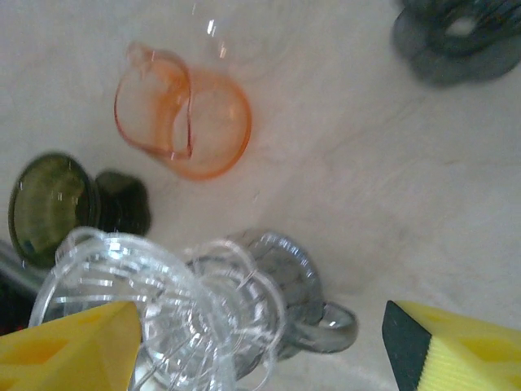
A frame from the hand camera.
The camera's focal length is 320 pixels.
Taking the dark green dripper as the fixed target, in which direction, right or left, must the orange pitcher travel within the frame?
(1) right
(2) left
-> 2
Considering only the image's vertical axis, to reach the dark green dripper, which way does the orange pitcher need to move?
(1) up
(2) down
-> 2
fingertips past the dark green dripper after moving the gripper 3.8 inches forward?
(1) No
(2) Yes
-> 1
